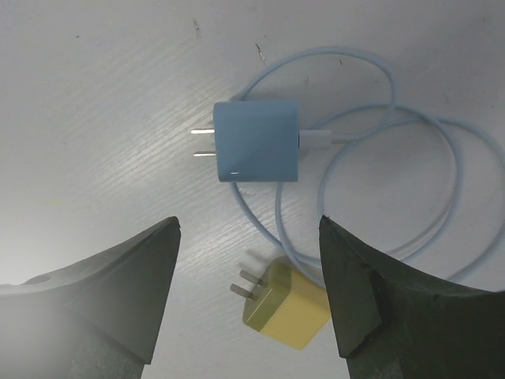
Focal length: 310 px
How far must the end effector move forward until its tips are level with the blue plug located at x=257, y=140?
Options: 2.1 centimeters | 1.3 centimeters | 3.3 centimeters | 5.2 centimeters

3.3 centimeters

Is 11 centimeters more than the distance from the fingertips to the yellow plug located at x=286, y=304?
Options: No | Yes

Yes

